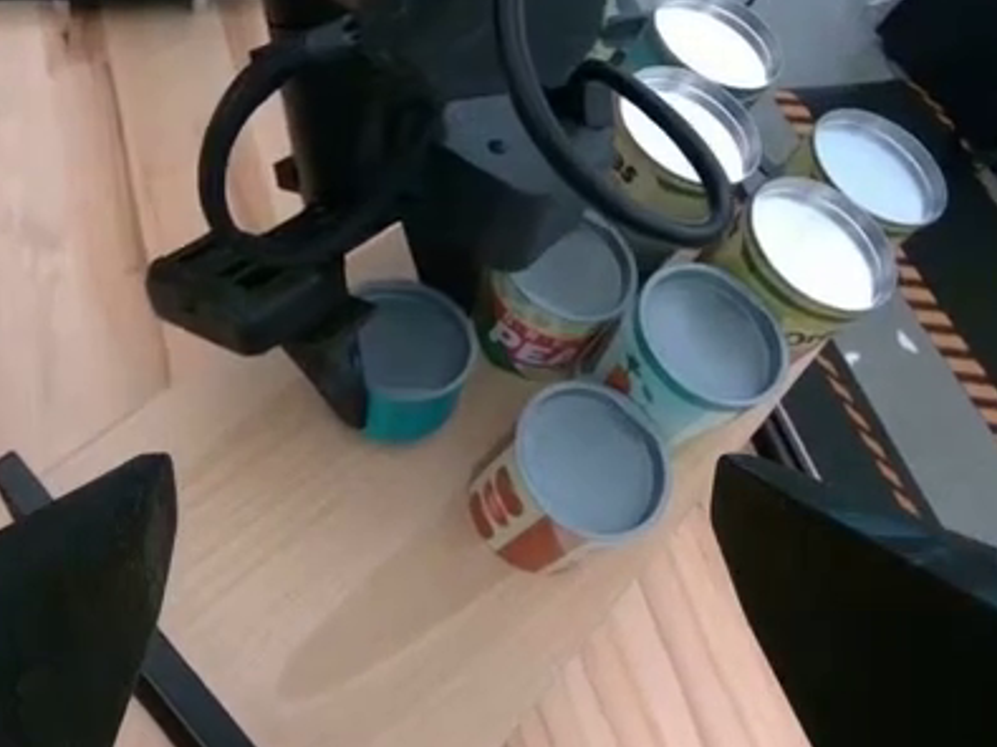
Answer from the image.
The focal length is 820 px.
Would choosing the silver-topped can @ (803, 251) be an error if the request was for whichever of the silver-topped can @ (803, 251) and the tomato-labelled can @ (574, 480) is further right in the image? no
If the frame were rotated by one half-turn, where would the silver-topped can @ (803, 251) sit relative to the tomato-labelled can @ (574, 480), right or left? left
